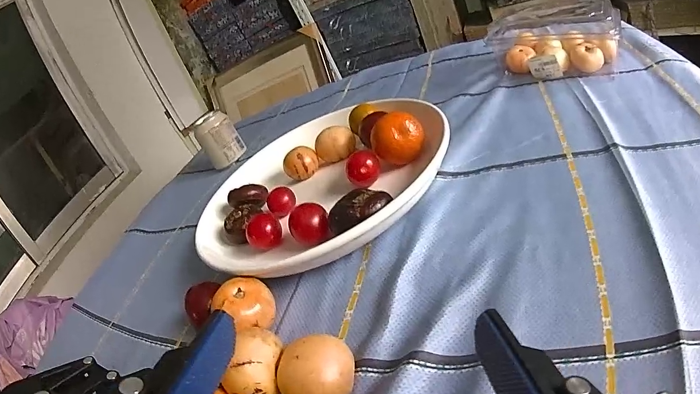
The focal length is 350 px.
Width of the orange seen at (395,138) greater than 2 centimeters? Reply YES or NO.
YES
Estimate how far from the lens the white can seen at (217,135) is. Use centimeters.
about 51.7 centimeters
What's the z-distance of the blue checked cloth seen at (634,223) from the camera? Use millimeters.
about 163 millimeters
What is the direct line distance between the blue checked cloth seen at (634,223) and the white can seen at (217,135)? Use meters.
about 0.542 meters
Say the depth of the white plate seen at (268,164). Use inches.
about 16.1 inches
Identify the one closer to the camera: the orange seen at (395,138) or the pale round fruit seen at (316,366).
the pale round fruit
